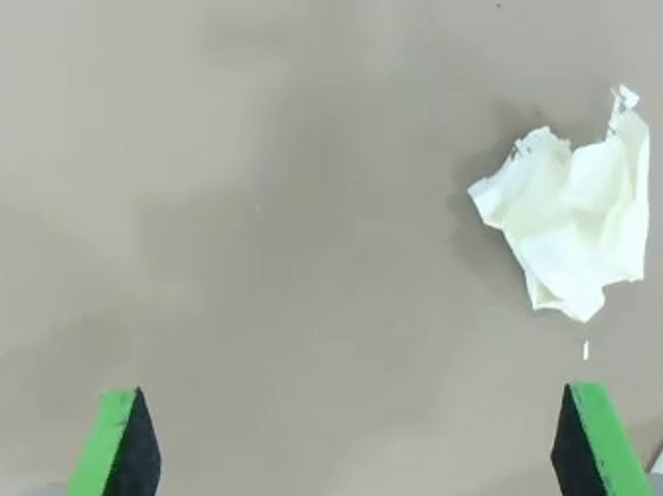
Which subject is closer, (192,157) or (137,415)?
(137,415)

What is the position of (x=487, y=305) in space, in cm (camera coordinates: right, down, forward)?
(6.5, 2.4, 29.4)

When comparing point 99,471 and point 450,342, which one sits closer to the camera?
point 99,471

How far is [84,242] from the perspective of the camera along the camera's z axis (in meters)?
0.28

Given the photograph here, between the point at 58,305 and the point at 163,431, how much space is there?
0.07 meters

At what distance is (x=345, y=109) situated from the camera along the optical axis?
0.887ft

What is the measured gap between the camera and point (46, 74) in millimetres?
264

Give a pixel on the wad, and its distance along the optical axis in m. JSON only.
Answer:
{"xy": [570, 220], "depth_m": 0.273}

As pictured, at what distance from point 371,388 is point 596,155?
0.14 meters

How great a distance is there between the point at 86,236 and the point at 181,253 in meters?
0.04

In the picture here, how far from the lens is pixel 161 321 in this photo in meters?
0.29

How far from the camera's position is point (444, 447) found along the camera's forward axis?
314 mm

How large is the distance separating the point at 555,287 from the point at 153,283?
16.2 cm

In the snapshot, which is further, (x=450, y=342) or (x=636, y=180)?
(x=450, y=342)

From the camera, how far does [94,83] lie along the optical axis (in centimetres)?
26.6

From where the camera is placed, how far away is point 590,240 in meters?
0.28

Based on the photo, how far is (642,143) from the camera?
0.863ft

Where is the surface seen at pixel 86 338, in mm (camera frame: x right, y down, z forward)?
(-106, 39, 296)
